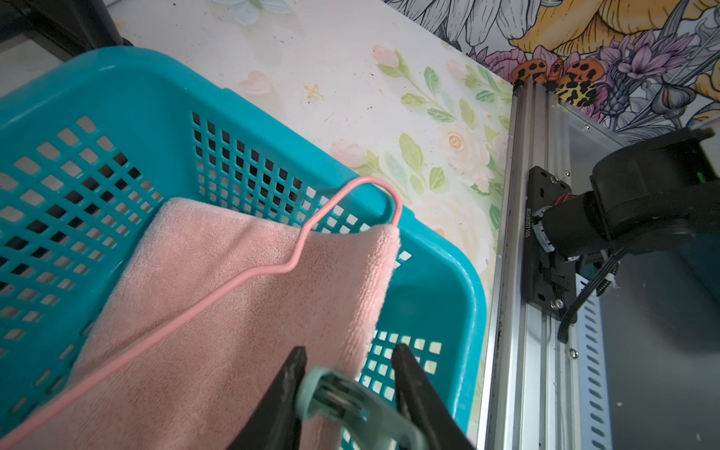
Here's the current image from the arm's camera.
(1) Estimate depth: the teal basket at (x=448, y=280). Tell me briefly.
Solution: Looking through the camera, the teal basket at (x=448, y=280) is about 16.2 cm away.
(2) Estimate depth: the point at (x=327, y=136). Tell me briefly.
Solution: Looking through the camera, the point at (x=327, y=136) is about 29.5 cm away.
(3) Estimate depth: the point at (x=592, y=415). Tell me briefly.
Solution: Looking through the camera, the point at (x=592, y=415) is about 26.7 cm away.
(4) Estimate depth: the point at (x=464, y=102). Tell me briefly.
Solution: Looking through the camera, the point at (x=464, y=102) is about 39.6 cm away.
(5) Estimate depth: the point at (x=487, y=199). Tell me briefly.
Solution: Looking through the camera, the point at (x=487, y=199) is about 33.7 cm away.
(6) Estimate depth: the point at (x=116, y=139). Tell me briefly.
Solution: Looking through the camera, the point at (x=116, y=139) is about 15.4 cm away.
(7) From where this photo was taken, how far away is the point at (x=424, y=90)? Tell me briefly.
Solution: The camera is separated from the point at (x=424, y=90) by 37.8 cm.
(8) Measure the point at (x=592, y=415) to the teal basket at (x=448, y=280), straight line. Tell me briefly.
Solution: The estimated distance from the teal basket at (x=448, y=280) to the point at (x=592, y=415) is 27.1 cm.
